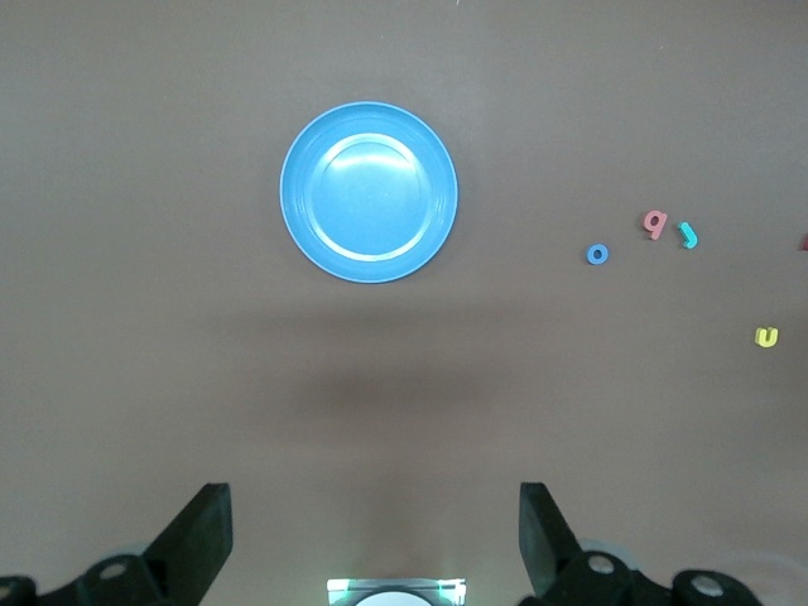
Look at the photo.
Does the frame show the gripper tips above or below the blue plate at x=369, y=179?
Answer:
Below.
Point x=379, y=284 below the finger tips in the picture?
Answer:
No.
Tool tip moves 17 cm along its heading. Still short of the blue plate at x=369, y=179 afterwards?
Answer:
Yes.
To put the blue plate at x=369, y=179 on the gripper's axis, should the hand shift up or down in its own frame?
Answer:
Up.
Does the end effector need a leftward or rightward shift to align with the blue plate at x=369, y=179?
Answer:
Left.
